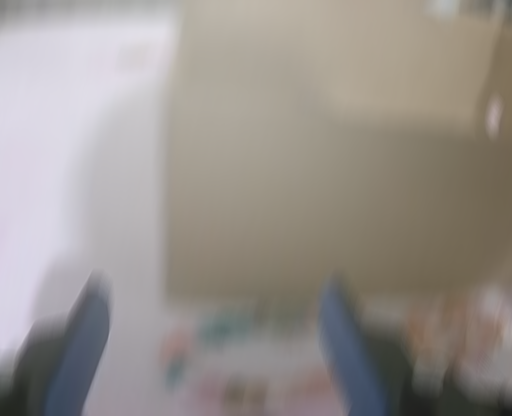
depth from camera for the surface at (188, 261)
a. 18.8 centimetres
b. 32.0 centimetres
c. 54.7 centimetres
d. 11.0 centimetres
a. 18.8 centimetres
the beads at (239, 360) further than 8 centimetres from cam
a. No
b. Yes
b. Yes
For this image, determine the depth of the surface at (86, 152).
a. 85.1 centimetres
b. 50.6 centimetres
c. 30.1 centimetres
c. 30.1 centimetres
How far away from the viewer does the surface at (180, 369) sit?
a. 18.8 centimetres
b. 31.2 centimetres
a. 18.8 centimetres
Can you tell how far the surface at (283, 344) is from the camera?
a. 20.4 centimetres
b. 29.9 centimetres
a. 20.4 centimetres
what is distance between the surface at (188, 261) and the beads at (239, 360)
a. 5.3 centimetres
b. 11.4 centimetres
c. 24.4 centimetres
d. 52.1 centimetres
a. 5.3 centimetres
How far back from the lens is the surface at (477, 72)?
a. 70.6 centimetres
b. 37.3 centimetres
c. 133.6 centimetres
b. 37.3 centimetres
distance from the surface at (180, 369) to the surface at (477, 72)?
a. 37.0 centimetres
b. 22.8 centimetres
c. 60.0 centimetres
a. 37.0 centimetres
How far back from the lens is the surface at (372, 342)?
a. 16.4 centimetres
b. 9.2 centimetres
b. 9.2 centimetres
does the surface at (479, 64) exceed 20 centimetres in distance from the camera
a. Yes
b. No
a. Yes
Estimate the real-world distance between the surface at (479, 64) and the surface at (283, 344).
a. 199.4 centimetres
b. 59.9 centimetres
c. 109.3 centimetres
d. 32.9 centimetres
d. 32.9 centimetres
